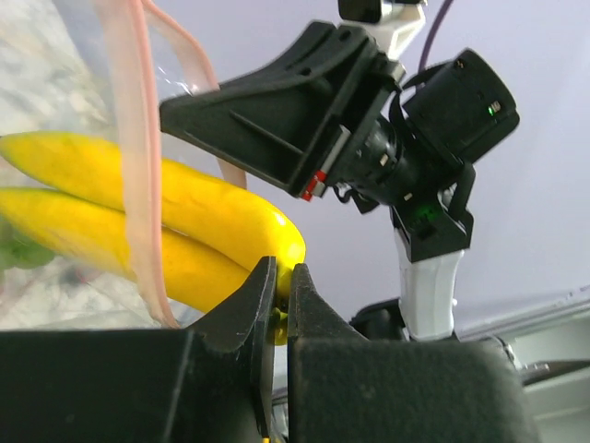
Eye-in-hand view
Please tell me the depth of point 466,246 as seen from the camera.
0.319 metres.
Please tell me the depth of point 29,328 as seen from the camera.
0.415 metres.
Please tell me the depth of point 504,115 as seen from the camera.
0.250 metres.
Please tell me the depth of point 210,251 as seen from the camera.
0.174 metres.
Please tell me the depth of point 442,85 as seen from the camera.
0.251 metres.
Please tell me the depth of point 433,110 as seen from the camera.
0.255 metres.
